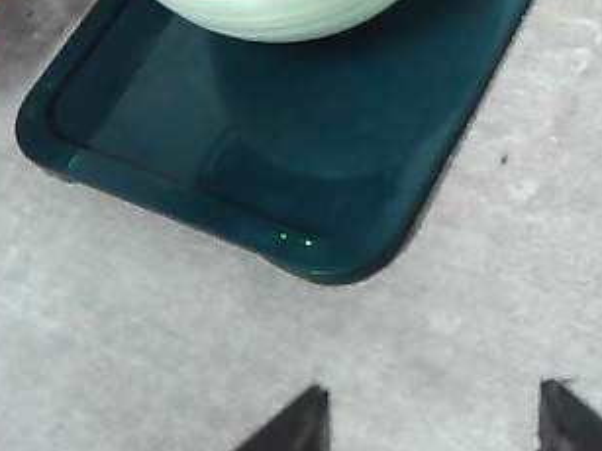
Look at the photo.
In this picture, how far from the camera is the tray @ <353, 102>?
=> 314 mm.
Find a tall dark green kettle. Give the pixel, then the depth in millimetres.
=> Not in this picture.
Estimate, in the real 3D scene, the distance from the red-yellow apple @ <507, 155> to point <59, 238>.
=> Not found.
